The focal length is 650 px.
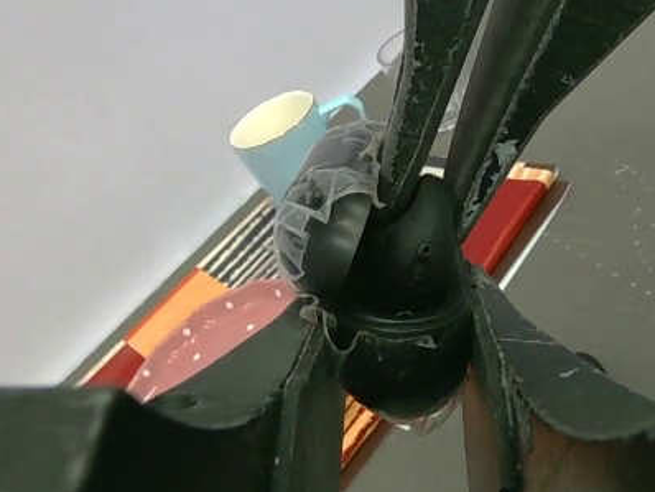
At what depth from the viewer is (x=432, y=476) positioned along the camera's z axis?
375mm

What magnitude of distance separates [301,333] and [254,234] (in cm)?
55.7

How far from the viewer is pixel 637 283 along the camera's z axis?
0.396m

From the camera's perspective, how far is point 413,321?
111mm

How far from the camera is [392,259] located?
11.2 cm

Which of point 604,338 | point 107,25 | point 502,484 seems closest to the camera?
point 502,484

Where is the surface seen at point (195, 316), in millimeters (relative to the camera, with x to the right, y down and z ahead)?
(-111, 59, 568)

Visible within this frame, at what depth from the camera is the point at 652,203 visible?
438mm

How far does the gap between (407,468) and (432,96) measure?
32.6 cm

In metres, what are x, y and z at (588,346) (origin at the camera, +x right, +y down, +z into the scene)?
(0.160, 0.062, 0.383)

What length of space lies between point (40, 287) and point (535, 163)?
47.6cm

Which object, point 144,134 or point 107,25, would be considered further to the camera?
point 144,134

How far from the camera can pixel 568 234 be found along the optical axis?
45.7 centimetres

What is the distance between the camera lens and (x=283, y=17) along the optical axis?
75.8cm

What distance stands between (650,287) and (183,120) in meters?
0.504

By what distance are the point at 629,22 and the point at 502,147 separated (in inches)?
1.11

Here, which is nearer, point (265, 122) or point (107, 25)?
point (265, 122)

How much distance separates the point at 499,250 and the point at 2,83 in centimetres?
45.7

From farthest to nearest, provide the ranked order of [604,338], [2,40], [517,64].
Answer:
[2,40], [604,338], [517,64]

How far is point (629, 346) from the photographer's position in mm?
369

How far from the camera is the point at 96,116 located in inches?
25.45

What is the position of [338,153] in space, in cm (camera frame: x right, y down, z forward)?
(0.2, -1.8, 12.2)

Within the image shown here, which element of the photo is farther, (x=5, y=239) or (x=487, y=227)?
(x=5, y=239)
